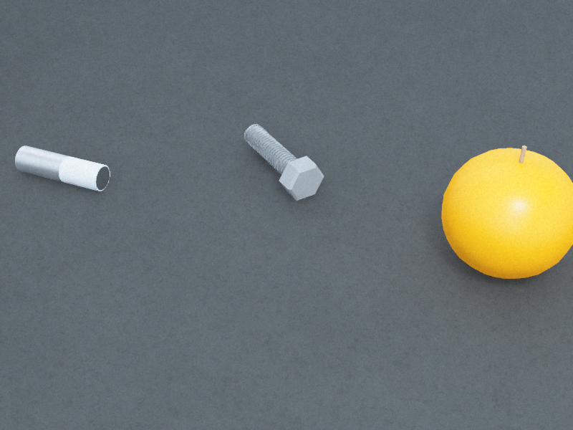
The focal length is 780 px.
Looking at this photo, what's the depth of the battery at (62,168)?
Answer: 53 cm
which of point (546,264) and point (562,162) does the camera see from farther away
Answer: point (562,162)
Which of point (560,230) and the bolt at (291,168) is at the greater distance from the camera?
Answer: the bolt at (291,168)
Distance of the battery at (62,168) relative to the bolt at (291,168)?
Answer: 16 cm
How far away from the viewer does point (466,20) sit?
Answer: 75 cm
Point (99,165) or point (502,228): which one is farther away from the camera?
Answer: point (99,165)
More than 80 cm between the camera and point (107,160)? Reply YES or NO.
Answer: NO
